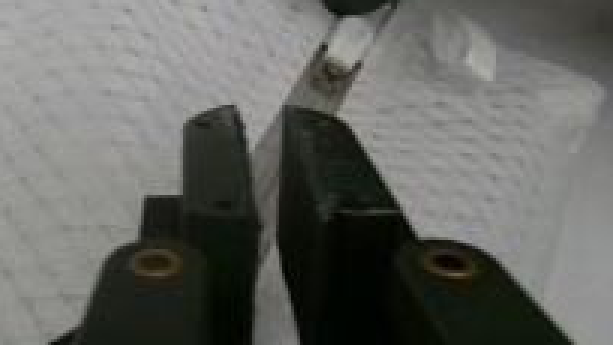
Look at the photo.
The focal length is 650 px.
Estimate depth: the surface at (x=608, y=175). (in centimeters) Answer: Roughly 21.8 centimeters from the viewpoint.
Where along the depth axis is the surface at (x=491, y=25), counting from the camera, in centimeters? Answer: I'd estimate 21.8 centimeters.
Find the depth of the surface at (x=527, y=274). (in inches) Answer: Estimated at 7.2 inches.
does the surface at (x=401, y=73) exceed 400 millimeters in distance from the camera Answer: no
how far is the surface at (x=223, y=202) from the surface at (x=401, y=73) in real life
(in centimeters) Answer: Around 11.8 centimeters, point to point.
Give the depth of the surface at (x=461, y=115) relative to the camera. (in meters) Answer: It's roughly 0.193 meters from the lens.
